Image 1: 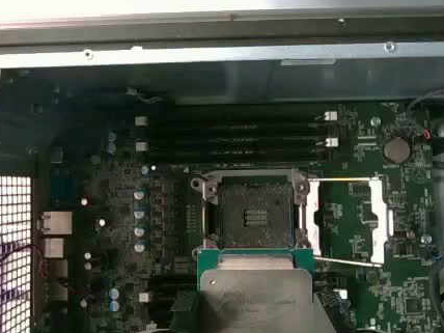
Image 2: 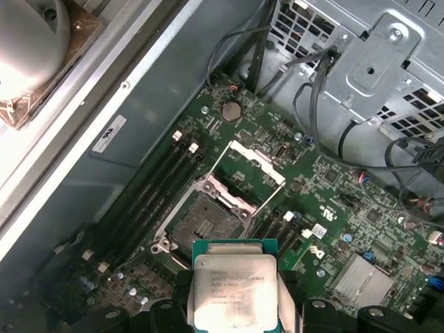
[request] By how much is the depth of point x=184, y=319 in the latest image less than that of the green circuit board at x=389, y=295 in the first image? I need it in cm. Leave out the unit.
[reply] 22.2
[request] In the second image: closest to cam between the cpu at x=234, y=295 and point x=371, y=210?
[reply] cpu at x=234, y=295
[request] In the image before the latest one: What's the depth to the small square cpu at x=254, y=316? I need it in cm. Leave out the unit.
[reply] 15.9
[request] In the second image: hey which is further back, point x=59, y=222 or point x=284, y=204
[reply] point x=284, y=204
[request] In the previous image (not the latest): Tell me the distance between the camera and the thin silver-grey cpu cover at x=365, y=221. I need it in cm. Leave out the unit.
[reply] 32.6
